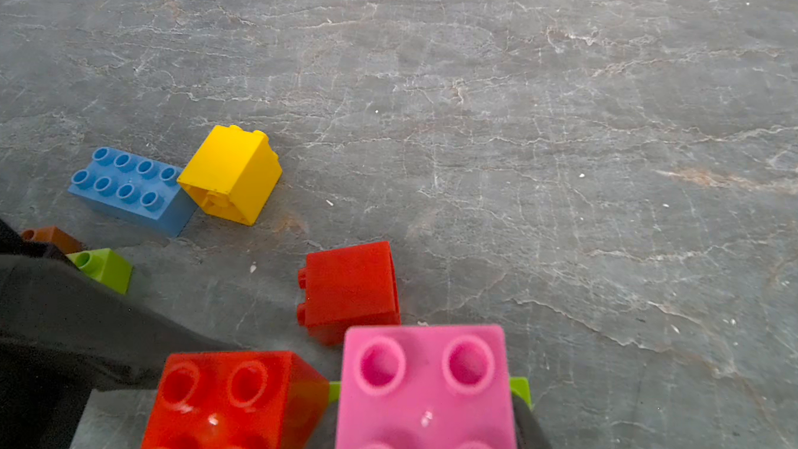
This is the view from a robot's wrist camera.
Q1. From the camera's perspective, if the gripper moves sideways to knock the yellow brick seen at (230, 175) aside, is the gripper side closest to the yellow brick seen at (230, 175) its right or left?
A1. left

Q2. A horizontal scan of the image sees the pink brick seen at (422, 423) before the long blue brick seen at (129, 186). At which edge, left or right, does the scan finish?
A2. left

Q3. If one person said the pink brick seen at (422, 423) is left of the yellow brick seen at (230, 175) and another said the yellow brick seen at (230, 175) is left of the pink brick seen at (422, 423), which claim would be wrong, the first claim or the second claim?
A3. the first claim

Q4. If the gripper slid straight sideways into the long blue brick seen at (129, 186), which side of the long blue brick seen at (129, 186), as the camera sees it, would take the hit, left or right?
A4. right

